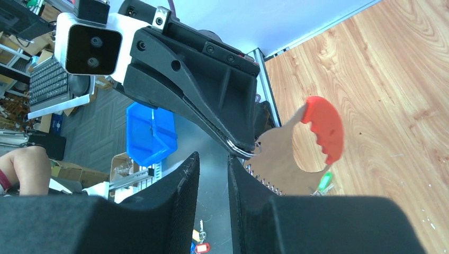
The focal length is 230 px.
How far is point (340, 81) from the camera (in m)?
0.574
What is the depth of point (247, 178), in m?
0.097
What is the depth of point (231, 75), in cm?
18.4
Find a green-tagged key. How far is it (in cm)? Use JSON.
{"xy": [326, 182], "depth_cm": 51.4}
